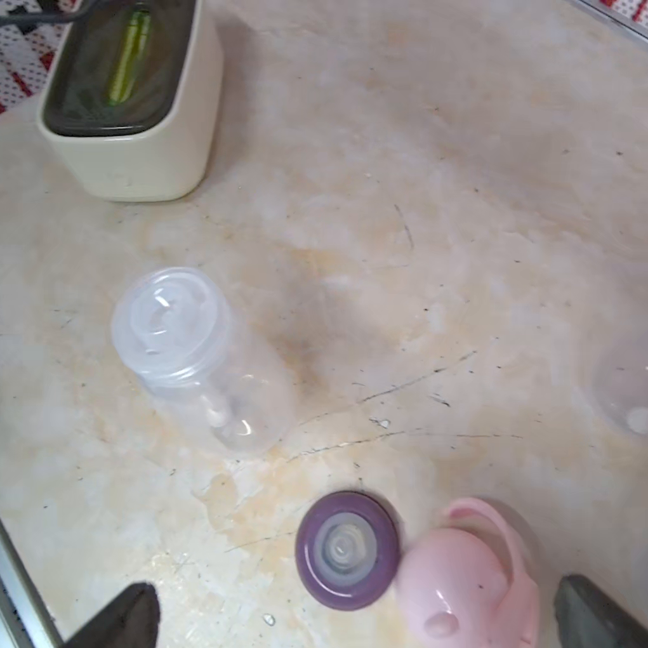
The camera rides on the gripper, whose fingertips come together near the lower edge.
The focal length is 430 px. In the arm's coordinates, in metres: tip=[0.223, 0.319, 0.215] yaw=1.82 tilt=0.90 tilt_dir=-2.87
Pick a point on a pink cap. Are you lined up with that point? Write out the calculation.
Pink cap: at (457, 594)
Where the gripper would land if it went straight down: (361, 599)
Error right in the image ≈ 0.052 m
Error up in the image ≈ 0.003 m
Image right, in the arm's axes = (cos(yaw), sin(yaw)) = (cos(1.82), sin(1.82)) = (-0.247, 0.969)
Image up, in the arm's axes = (-sin(yaw), cos(yaw)) = (-0.969, -0.247)
Move = error right × image right + error up × image up = 0.052 × (-0.247, 0.969) + 0.003 × (-0.969, -0.247) = (-0.016, 0.050) m
Target = tip + move = (0.223, 0.319) + (-0.016, 0.050) = (0.207, 0.369) m
Length of the move = √((-0.016)² + 0.050²) = 0.052 m
Lined up (within 0.02 m)? 0.052 ≥ 0.02, so no
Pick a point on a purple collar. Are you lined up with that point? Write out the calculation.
Purple collar: at (346, 548)
Where the gripper would land if it went straight down: (361, 599)
Error right in the image ≈ -0.009 m
Error up in the image ≈ 0.026 m
Image right, in the arm's axes = (cos(yaw), sin(yaw)) = (cos(1.82), sin(1.82)) = (-0.247, 0.969)
Image up, in the arm's axes = (-sin(yaw), cos(yaw)) = (-0.969, -0.247)
Move = error right × image right + error up × image up = -0.009 × (-0.247, 0.969) + 0.026 × (-0.969, -0.247) = (-0.023, -0.015) m
Target = tip + move = (0.223, 0.319) + (-0.023, -0.015) = (0.200, 0.304) m
Length of the move = √((-0.023)² + (-0.015)²) = 0.027 m
Lined up (within 0.02 m)? 0.027 ≥ 0.02, so no
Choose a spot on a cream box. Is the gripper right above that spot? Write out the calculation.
Cream box: at (134, 164)
Where the gripper would land if it went straight down: (361, 599)
Error right in the image ≈ -0.185 m
Error up in the image ≈ 0.298 m
Image right, in the arm's axes = (cos(yaw), sin(yaw)) = (cos(1.82), sin(1.82)) = (-0.247, 0.969)
Image up, in the arm's axes = (-sin(yaw), cos(yaw)) = (-0.969, -0.247)
Move = error right × image right + error up × image up = -0.185 × (-0.247, 0.969) + 0.298 × (-0.969, -0.247) = (-0.243, -0.253) m
Target = tip + move = (0.223, 0.319) + (-0.243, -0.253) = (-0.020, 0.066) m
Length of the move = √((-0.243)² + (-0.253)²) = 0.351 m
Lined up (within 0.02 m)? 0.351 ≥ 0.02, so no
